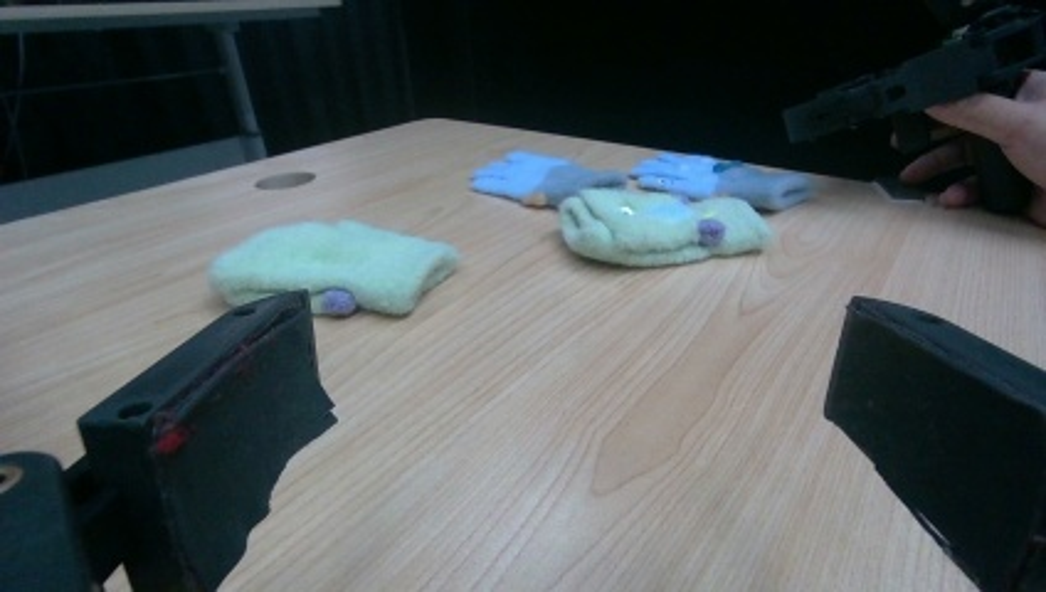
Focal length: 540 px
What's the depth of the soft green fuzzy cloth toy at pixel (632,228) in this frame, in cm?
The depth is 28.7 centimetres.
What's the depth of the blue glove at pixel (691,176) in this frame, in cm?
The depth is 40.0 centimetres.
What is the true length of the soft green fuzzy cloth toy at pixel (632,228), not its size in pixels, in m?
My estimate is 0.119 metres.
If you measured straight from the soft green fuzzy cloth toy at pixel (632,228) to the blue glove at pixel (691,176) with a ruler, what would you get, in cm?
The distance is about 14.2 centimetres.
